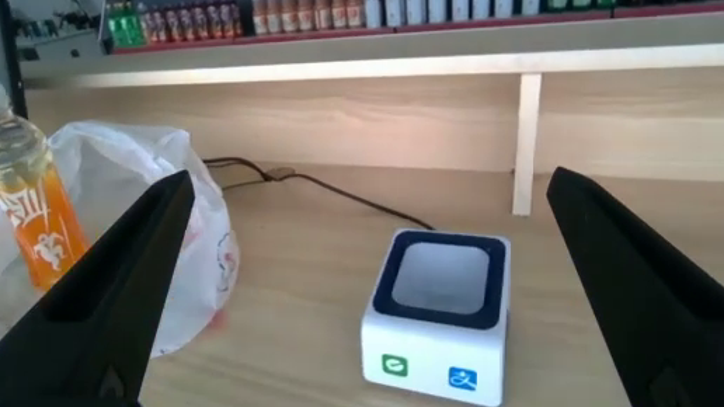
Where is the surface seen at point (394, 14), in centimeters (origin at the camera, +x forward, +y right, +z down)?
(193.9, 13.4, -79.1)

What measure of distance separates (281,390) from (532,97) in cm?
34.2

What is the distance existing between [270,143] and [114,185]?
0.738 ft

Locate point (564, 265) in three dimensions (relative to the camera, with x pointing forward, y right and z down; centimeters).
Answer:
(42.7, 18.3, 5.7)

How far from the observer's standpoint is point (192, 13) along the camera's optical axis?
2001mm

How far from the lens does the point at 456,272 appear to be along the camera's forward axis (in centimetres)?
33.7

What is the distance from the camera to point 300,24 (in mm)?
2032

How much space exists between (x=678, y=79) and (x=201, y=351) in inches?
20.51

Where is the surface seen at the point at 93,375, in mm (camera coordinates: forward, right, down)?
(69, -42, 27)

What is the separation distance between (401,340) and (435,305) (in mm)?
33

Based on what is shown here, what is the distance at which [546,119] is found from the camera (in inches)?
20.94

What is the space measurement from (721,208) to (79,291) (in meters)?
0.565

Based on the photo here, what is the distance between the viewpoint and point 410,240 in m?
0.373

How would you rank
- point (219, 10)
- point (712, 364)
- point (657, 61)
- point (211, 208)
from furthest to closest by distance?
1. point (219, 10)
2. point (211, 208)
3. point (657, 61)
4. point (712, 364)

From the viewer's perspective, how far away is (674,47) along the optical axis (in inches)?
15.55

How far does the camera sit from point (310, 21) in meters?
2.017

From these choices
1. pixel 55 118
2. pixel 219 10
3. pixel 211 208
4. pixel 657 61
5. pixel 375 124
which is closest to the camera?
pixel 657 61

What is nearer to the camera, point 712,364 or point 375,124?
point 712,364

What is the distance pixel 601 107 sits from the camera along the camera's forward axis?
0.506 meters

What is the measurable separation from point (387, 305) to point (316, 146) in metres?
0.381

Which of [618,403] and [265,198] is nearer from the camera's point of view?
[618,403]

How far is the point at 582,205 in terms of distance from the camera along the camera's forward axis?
0.352 feet

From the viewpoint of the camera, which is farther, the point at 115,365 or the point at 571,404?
the point at 571,404
